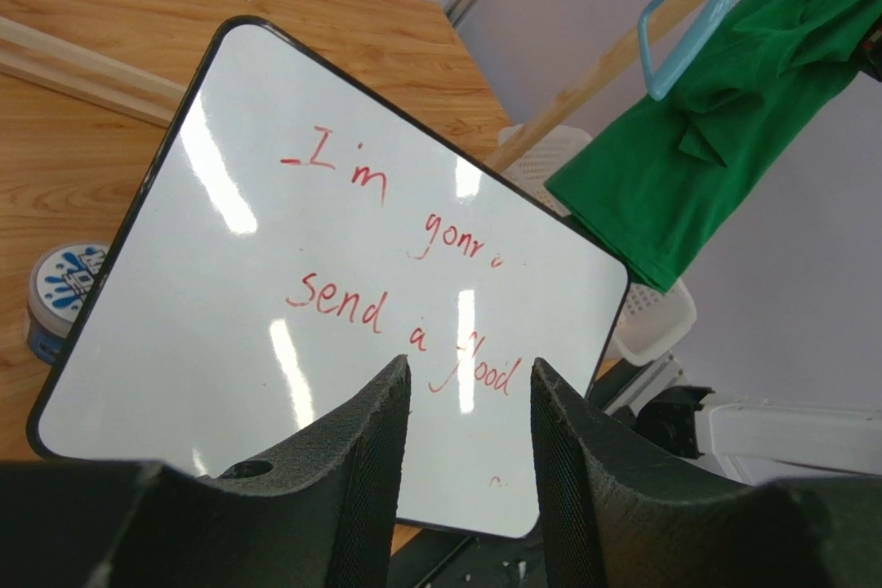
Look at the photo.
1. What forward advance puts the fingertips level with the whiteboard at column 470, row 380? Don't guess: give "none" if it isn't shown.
158 mm
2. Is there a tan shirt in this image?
nope
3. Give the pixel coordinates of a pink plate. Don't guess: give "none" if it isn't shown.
none
